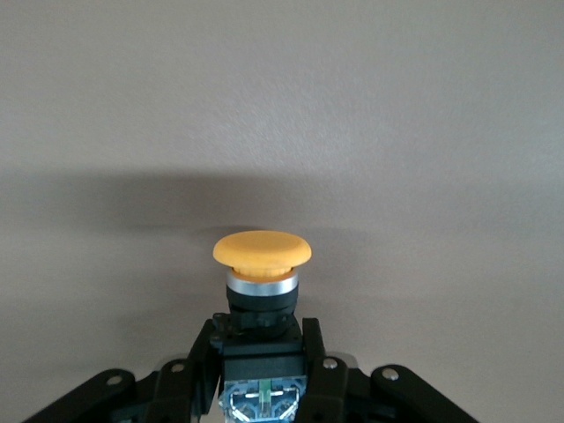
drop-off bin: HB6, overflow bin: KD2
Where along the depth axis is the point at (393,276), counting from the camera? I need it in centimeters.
19.4
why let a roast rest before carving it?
Resting lets the juices settle so less runs out when you slice it.
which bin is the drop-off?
Bin HB6
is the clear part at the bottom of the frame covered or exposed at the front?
It's exposed at the front, with its see-through housing visible between the black fingers.
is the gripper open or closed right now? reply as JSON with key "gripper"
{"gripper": "closed"}
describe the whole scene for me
Two black gripper fingers come in from the bottom and hold a push button with a yellow mushroom-shaped cap, a silver ring and a black body with a clear section below. Behind it is a plain grey surface with soft shadows. Nothing else is in view.
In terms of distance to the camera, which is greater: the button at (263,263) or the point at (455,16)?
point at (455,16)
